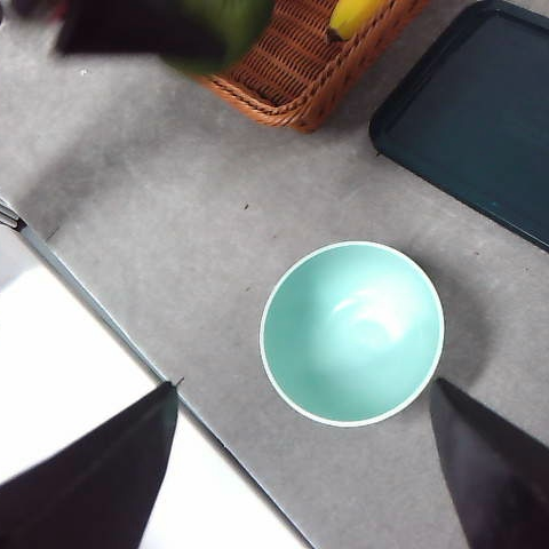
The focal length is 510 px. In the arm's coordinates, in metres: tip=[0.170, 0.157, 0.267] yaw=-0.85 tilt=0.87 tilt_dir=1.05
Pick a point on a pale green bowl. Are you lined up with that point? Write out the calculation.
Pale green bowl: at (353, 319)
Going straight down, the gripper lands at: (438, 471)
Error right in the picture ~ -0.049 m
Error up in the picture ~ 0.105 m
Picture right, in the arm's axes = (cos(yaw), sin(yaw)) = (cos(-0.85), sin(-0.85)) = (0.660, -0.751)
Picture up, in the arm's axes = (-sin(yaw), cos(yaw)) = (0.751, 0.660)
Move = error right * picture right + error up * picture up = -0.049 * (0.660, -0.751) + 0.105 * (0.751, 0.660) = (0.047, 0.106) m
New position = tip + move = (0.170, 0.157) + (0.047, 0.106) = (0.217, 0.263) m
Distance to move = sqrt(0.047**2 + 0.106**2) = 0.116 m
Lined up (within 0.02 m)? 0.116 >= 0.02, so no
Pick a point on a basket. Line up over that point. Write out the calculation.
Basket: at (295, 74)
Going straight down, the gripper lands at: (438, 471)
Error right in the picture ~ -0.089 m
Error up in the picture ~ 0.342 m
Picture right, in the arm's axes = (cos(yaw), sin(yaw)) = (cos(-0.85), sin(-0.85)) = (0.660, -0.751)
Picture up, in the arm's axes = (-sin(yaw), cos(yaw)) = (0.751, 0.660)
Move = error right * picture right + error up * picture up = -0.089 * (0.660, -0.751) + 0.342 * (0.751, 0.660) = (0.198, 0.293) m
New position = tip + move = (0.170, 0.157) + (0.198, 0.293) = (0.368, 0.450) m
Distance to move = sqrt(0.198**2 + 0.293**2) = 0.354 m
Lined up before moving (within 0.02 m)? 0.354 >= 0.02, so no
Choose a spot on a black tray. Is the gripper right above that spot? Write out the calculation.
Black tray: at (526, 114)
Going straight down, the gripper lands at: (438, 471)
Error right in the picture ~ 0.094 m
Error up in the picture ~ 0.251 m
Picture right, in the arm's axes = (cos(yaw), sin(yaw)) = (cos(-0.85), sin(-0.85)) = (0.660, -0.751)
Picture up, in the arm's axes = (-sin(yaw), cos(yaw)) = (0.751, 0.660)
Move = error right * picture right + error up * picture up = 0.094 * (0.660, -0.751) + 0.251 * (0.751, 0.660) = (0.251, 0.095) m
New position = tip + move = (0.170, 0.157) + (0.251, 0.095) = (0.421, 0.252) m
Distance to move = sqrt(0.251**2 + 0.095**2) = 0.268 m
Lined up (within 0.02 m)? 0.268 >= 0.02, so no
